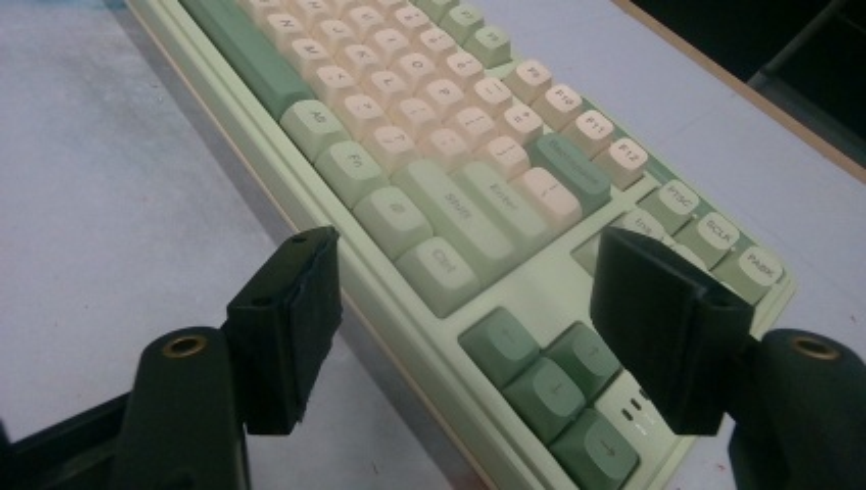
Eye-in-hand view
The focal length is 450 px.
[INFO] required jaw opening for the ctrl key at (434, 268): 0.022 m.
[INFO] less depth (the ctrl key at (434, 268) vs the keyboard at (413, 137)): The ctrl key.
